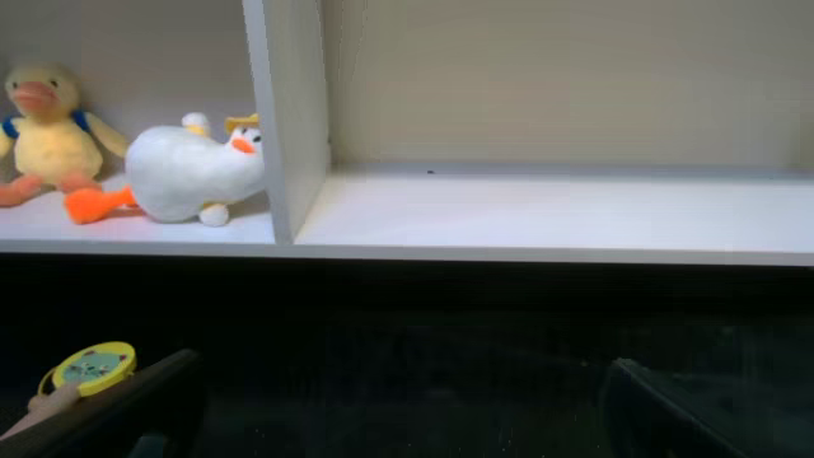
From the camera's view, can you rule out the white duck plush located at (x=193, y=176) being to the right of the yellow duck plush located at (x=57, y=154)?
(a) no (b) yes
(a)
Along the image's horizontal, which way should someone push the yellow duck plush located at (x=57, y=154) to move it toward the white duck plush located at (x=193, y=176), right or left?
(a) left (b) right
(b)
